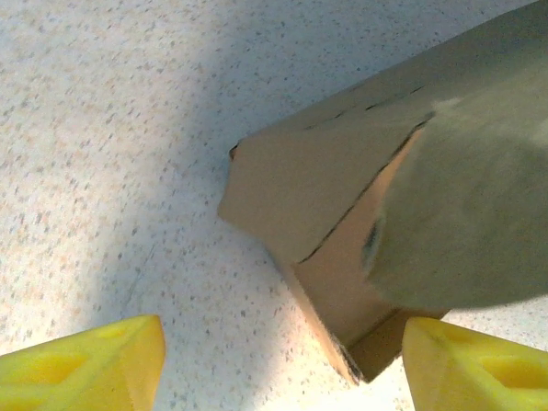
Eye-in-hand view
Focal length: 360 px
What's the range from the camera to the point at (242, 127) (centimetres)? Somewhere near 28.5 centimetres.
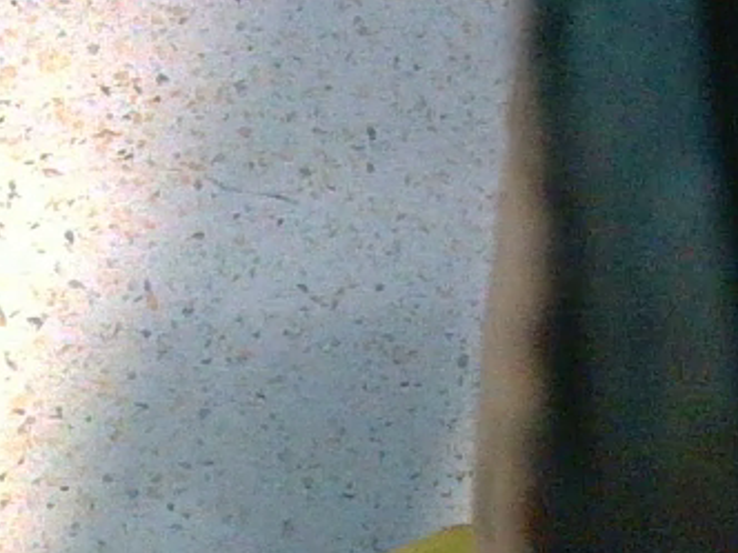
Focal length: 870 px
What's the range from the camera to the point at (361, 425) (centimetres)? Somewhere near 28.7 centimetres.
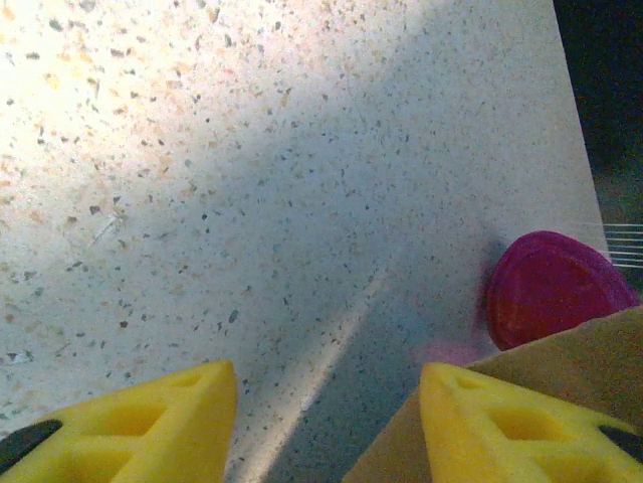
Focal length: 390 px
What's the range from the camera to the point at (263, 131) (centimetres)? Somewhere near 15.9 centimetres.
